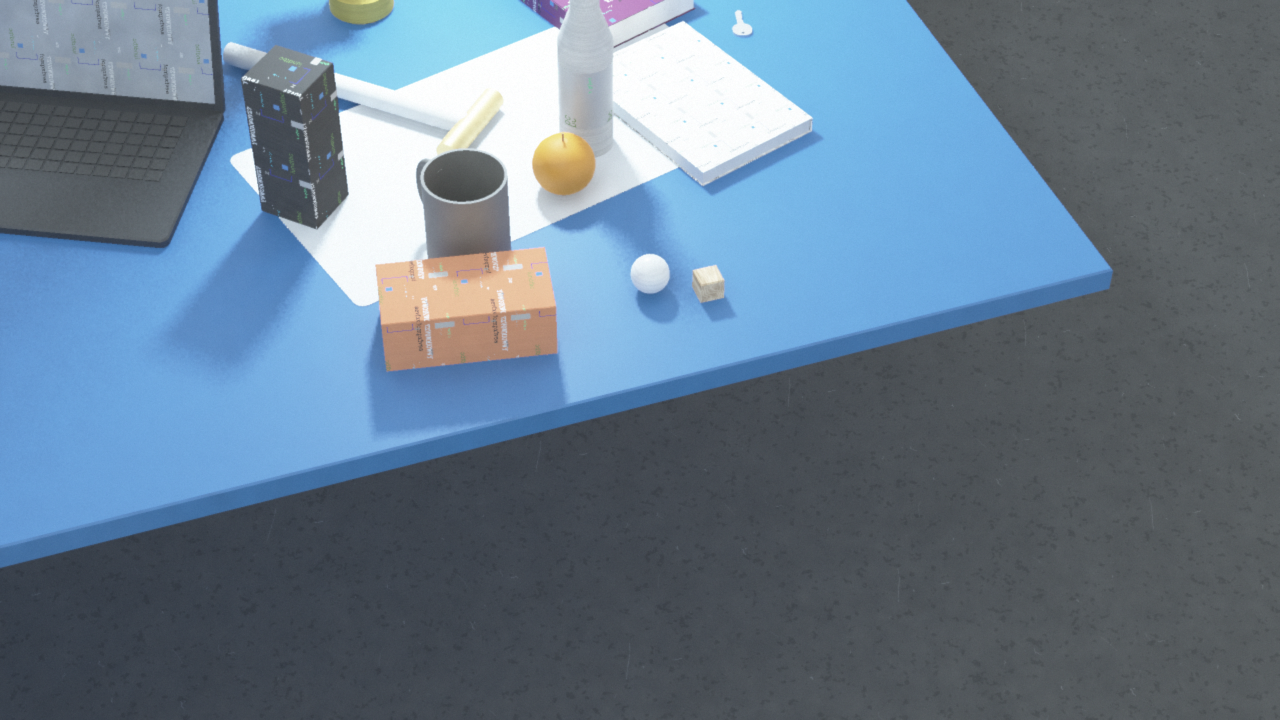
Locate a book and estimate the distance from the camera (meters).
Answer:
(700, 104), 2.357 meters

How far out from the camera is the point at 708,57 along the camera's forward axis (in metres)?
2.42

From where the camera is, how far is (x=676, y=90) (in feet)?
7.79

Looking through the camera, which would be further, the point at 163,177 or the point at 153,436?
the point at 163,177

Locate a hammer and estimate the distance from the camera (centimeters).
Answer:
(400, 102), 235.1 centimeters

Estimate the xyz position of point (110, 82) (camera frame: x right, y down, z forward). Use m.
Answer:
(-0.588, -0.308, 2.355)

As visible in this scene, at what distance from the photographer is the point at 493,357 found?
2092 mm

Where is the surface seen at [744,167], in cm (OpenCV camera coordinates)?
(11.4, -21.0, 231.1)

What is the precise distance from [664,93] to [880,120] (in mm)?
243

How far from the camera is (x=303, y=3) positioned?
2525 millimetres

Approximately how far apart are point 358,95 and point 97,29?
0.956ft

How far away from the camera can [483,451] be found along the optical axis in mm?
2987

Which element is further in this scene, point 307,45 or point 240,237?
point 307,45

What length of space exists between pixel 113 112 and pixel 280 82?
319mm

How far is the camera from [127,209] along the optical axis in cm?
223.7

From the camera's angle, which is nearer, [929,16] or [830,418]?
[830,418]

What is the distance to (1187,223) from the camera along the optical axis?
131.69 inches

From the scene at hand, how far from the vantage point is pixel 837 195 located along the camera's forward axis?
2278 mm

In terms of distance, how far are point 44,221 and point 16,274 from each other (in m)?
0.07
